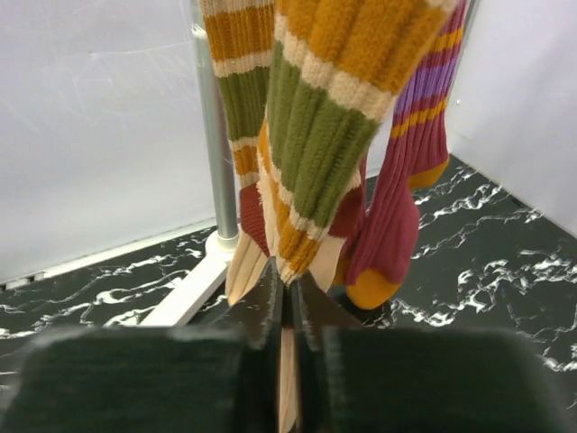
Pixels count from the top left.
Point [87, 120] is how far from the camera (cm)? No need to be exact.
39 cm
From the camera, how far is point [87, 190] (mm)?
434 mm
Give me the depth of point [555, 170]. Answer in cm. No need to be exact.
48 cm
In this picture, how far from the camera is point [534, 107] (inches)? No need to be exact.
19 in
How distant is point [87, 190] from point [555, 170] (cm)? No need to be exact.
62 cm
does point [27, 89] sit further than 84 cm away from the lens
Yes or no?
no
